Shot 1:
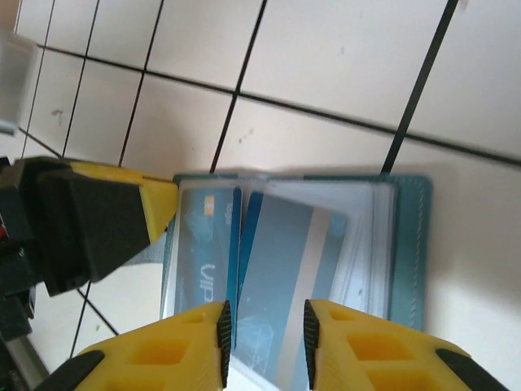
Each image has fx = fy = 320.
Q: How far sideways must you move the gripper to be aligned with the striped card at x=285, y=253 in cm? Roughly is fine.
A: Right: 1 centimeter.
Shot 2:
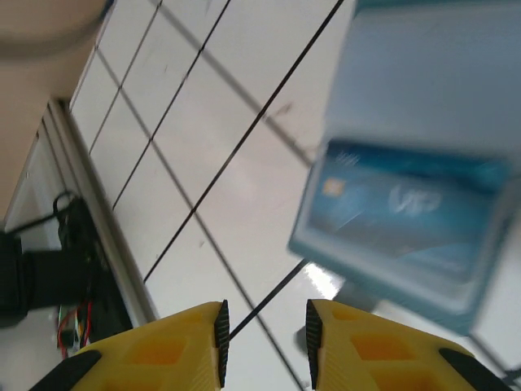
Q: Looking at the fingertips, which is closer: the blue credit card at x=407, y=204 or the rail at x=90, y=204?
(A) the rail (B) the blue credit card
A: (B) the blue credit card
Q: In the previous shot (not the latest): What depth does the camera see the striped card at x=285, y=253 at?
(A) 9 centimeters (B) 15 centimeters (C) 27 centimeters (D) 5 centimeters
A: (B) 15 centimeters
